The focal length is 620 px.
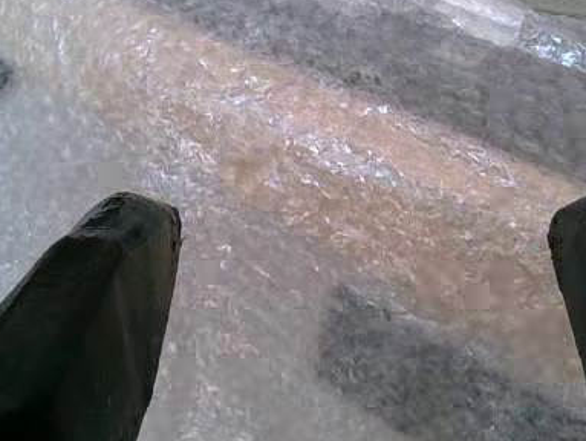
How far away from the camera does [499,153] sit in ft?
0.569

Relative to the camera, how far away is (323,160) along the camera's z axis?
0.192m

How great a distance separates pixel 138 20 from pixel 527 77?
5.80 inches

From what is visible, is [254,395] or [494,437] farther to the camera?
[254,395]

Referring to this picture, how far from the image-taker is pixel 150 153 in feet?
0.759

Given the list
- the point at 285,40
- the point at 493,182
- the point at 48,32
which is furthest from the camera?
the point at 48,32

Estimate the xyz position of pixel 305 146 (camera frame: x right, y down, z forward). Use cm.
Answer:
(0.4, -2.4, 19.5)

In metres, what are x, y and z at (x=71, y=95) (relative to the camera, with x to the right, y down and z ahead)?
(-0.093, -0.053, 0.260)

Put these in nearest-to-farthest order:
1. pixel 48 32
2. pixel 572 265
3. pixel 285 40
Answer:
pixel 572 265, pixel 285 40, pixel 48 32

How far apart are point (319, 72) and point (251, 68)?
25 millimetres

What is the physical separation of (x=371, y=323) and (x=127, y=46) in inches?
5.53

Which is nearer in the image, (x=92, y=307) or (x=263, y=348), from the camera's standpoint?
(x=92, y=307)

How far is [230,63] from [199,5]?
0.120ft

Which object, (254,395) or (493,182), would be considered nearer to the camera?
(493,182)

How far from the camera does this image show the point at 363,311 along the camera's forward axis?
7.61 inches

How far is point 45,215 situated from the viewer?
0.284 m

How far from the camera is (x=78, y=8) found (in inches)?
10.06

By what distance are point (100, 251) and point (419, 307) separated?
12.4 cm

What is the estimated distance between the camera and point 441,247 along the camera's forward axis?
0.575 feet

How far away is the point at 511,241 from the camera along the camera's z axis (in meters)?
0.165

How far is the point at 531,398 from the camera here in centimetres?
17.0

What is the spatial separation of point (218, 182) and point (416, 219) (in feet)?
0.237

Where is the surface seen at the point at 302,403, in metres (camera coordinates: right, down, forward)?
(0.003, 0.062, 0.215)
